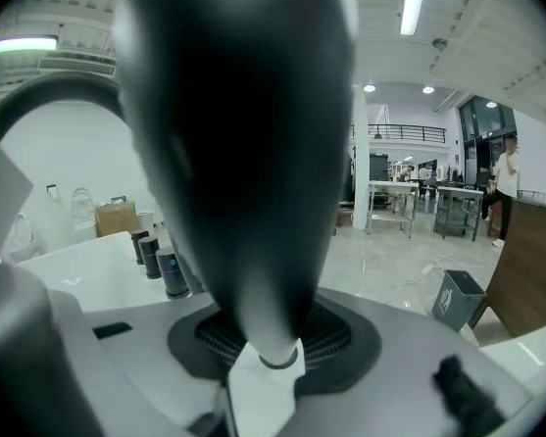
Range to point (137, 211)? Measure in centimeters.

Roughly 243.0 cm.

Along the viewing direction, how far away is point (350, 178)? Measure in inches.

Roughly 103.3 in.

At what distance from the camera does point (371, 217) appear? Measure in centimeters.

Roughly 209.2 cm.

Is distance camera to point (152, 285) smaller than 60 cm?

Yes.

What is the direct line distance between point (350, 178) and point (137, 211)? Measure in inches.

Roughly 171.0 in.

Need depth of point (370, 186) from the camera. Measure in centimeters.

Roughly 214.2 cm.

